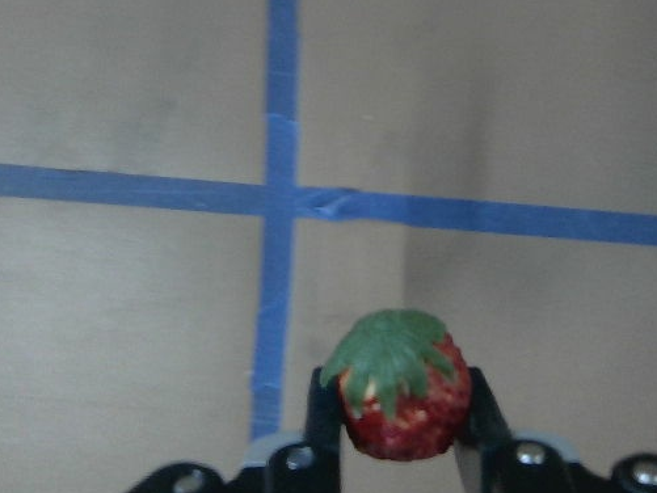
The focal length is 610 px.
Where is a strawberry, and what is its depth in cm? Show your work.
Location: (399, 369)
Edge pixels: (363, 317), (437, 454)
Apparent size = √((437 - 363)² + (454 - 317)²) = 156 px
True size ≈ 3.3 cm
Depth = focal length · true size / apparent size = 610 · 3.3 / 156 = 12.9 cm
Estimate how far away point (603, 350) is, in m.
0.199
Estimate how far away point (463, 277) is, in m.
0.195
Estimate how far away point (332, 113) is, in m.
0.187
